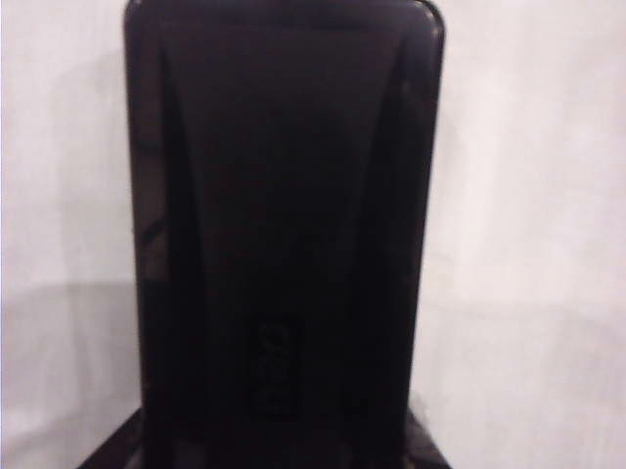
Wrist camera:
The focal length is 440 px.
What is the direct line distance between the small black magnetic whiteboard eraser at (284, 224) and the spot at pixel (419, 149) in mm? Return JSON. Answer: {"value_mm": 27}
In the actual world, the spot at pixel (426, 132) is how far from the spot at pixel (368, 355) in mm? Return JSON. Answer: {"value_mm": 44}
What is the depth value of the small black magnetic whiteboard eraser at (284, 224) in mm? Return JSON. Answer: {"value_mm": 81}
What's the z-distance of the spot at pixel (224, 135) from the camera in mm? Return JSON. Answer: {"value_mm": 76}
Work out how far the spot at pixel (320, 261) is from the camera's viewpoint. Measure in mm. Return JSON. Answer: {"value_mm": 83}
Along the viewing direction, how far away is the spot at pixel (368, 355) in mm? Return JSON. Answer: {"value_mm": 88}
